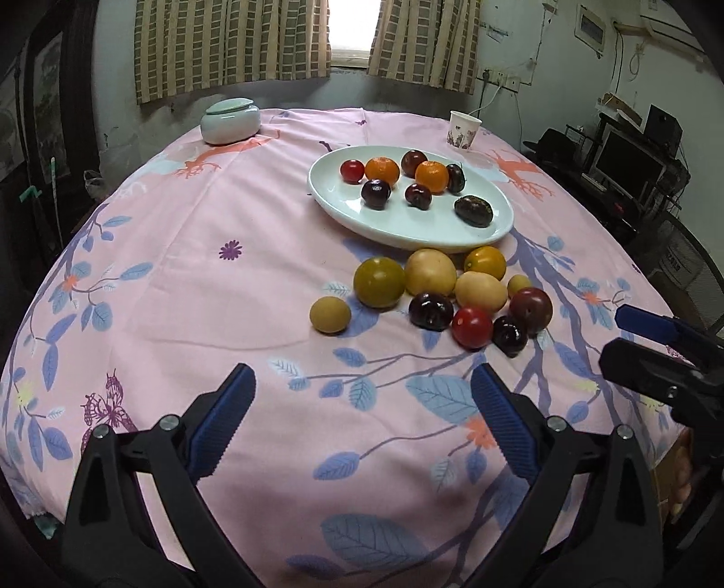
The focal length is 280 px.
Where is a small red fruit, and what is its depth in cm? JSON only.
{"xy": [471, 323], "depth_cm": 18.5}
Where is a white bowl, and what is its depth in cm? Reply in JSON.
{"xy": [235, 119], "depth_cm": 45.2}
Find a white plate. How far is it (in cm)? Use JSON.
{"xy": [401, 225], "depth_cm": 29.5}
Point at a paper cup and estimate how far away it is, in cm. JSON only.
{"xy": [464, 125], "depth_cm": 48.7}
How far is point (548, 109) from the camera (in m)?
1.027
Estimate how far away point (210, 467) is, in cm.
6.3
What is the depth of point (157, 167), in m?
0.386
